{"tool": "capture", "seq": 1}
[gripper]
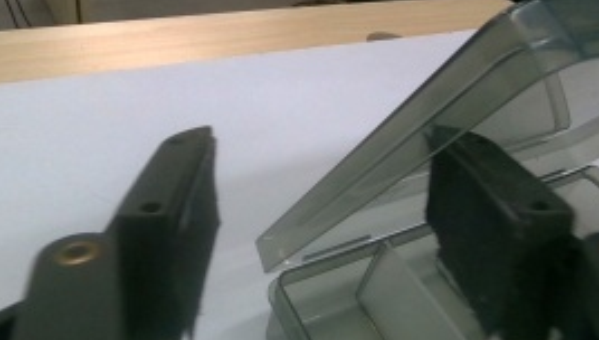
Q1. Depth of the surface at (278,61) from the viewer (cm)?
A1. about 34.9 centimetres

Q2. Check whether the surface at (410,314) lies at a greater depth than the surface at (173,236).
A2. yep

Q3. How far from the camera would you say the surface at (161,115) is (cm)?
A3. about 28.1 centimetres

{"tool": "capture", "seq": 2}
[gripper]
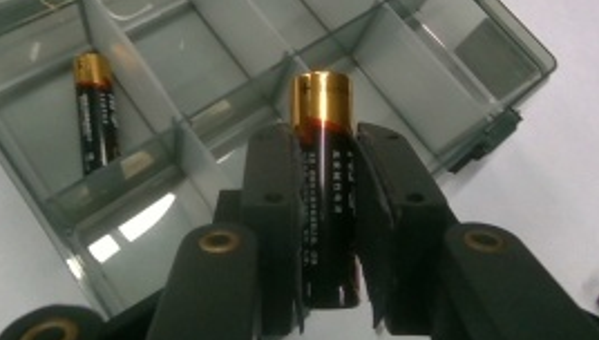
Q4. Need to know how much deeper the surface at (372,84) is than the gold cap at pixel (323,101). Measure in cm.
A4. about 12.3 centimetres

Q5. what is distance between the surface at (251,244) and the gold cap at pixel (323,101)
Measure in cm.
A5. about 4.4 centimetres

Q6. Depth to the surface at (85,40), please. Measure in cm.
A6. about 19.3 centimetres

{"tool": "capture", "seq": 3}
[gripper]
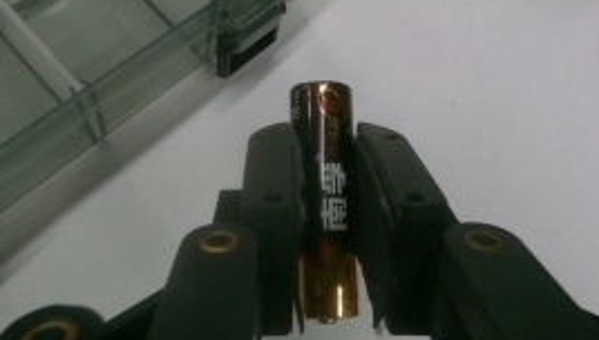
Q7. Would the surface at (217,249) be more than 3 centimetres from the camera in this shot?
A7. yep

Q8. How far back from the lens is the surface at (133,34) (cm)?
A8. about 17.2 centimetres

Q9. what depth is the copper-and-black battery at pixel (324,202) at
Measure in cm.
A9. about 9.9 centimetres

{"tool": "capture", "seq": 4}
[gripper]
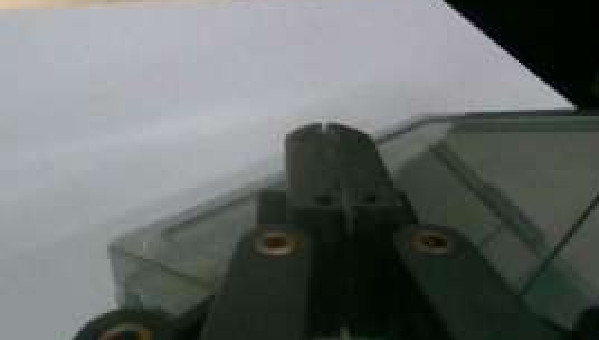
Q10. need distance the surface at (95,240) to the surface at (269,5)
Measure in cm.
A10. about 25.9 centimetres

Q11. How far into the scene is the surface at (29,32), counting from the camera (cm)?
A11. about 26.2 centimetres

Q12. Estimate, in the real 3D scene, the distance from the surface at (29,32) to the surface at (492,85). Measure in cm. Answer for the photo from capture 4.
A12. about 39.0 centimetres

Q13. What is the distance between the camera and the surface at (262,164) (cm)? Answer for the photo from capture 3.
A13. about 8.8 centimetres

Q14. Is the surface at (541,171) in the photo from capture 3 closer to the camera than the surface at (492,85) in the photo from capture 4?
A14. yep

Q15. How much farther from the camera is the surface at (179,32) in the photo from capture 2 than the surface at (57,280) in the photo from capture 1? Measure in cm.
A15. 14.6 centimetres

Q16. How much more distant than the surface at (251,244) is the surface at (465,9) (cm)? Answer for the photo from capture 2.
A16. about 15.2 centimetres

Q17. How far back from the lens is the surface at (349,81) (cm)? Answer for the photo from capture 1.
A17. about 35.1 centimetres

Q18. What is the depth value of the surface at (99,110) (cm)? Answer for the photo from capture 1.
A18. about 27.2 centimetres

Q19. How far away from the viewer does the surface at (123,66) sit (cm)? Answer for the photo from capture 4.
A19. about 27.6 centimetres

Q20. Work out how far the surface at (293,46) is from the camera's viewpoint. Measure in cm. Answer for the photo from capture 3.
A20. about 18.9 centimetres

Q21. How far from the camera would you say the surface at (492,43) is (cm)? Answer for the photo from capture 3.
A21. about 21.7 centimetres

